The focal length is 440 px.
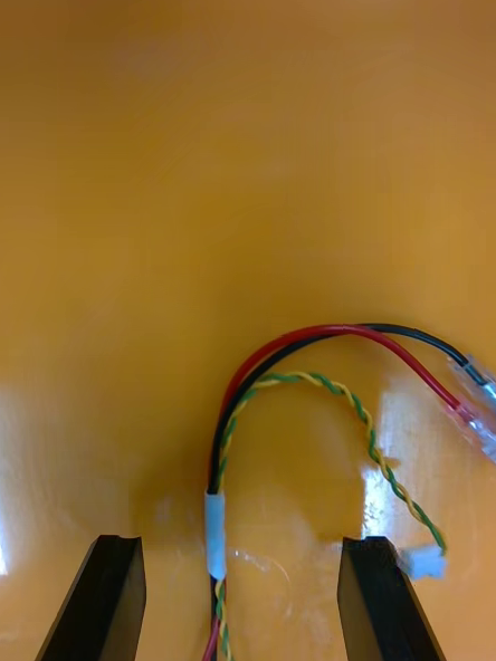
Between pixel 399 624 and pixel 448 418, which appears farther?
pixel 448 418

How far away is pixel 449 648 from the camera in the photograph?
0.122m

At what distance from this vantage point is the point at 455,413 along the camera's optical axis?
100 millimetres

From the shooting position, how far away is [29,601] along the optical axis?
115mm

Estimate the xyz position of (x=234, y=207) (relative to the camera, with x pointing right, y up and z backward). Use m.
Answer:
(-0.003, 0.024, -0.088)

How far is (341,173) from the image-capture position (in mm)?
86

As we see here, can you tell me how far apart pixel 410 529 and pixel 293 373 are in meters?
0.053

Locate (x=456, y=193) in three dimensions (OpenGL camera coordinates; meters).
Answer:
(0.041, 0.027, -0.088)

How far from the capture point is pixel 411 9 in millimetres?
79

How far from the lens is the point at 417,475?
0.105 m

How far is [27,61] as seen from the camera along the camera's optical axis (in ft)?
0.261

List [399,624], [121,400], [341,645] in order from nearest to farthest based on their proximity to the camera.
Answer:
[399,624]
[121,400]
[341,645]

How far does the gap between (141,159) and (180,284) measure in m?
0.025

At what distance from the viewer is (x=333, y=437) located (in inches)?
4.02

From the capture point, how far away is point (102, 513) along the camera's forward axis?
0.107 meters

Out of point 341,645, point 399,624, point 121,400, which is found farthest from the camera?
point 341,645

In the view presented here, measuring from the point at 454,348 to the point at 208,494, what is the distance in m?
0.064

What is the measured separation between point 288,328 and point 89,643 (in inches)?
2.67

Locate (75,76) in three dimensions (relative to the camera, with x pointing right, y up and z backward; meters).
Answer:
(-0.032, 0.047, -0.080)

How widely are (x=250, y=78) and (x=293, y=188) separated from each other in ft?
0.069

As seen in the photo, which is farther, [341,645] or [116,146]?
[341,645]
